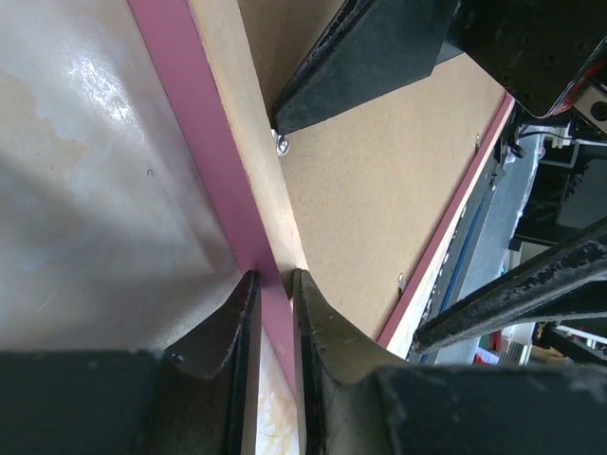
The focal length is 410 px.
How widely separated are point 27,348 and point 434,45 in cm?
14.8

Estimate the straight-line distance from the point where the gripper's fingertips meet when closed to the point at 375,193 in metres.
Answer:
0.10

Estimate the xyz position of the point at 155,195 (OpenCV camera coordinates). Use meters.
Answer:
(-0.042, -0.009, 0.112)

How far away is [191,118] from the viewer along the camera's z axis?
0.11 m

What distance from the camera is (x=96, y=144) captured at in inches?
3.69

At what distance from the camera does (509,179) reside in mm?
732

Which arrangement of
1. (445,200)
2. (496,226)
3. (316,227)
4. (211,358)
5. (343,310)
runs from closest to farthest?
(211,358)
(316,227)
(343,310)
(445,200)
(496,226)

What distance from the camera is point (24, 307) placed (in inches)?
3.45

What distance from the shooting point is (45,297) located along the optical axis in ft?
0.30

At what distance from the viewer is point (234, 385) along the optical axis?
54mm

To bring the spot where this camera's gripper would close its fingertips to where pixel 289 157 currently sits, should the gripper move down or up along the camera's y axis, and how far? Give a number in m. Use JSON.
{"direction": "up", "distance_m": 0.046}

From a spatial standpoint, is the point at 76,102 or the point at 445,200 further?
the point at 445,200

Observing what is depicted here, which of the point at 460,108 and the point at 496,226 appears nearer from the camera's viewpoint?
the point at 460,108

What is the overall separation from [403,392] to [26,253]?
0.09 metres

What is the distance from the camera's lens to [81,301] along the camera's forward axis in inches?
3.92

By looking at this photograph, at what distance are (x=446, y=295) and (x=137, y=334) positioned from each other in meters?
0.45

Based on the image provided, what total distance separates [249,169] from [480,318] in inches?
2.68

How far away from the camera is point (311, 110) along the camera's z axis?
0.444ft

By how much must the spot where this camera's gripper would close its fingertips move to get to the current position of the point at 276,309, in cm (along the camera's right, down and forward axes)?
(0.0, 1.2, 0.8)

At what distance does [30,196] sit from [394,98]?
0.624 feet

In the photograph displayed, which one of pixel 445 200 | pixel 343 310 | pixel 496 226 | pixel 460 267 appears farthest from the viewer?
pixel 496 226

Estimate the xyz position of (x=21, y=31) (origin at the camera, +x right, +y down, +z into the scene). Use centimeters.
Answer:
(-5.5, -3.8, 7.6)

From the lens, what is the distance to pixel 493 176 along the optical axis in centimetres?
57.2

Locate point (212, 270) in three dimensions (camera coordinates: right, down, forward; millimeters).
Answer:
(-32, 15, 140)

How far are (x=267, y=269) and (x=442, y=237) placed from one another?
246mm

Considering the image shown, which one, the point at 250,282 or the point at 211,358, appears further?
the point at 250,282

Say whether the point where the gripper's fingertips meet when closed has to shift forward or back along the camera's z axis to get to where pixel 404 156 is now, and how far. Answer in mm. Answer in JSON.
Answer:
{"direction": "forward", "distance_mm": 108}
